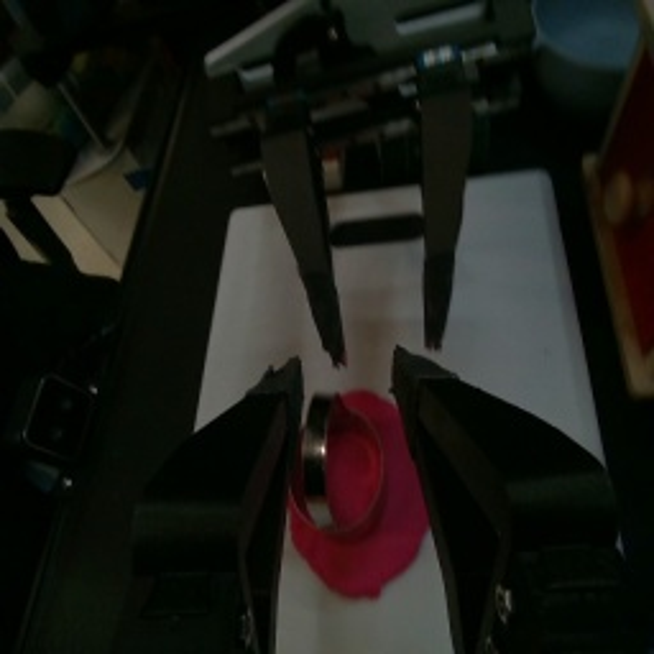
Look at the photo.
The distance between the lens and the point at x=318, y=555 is 24.2 cm.
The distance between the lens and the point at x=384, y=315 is 28.7 cm.
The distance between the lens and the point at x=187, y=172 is 39.7 cm.
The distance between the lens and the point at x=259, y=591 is 10.0 cm.
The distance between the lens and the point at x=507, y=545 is 7.2 cm.
